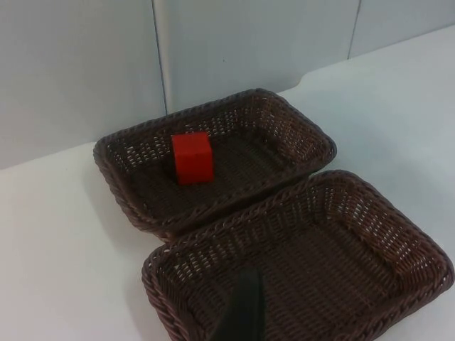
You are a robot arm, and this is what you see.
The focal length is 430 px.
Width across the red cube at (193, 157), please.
5.0 cm
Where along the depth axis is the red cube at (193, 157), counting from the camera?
57.0 cm
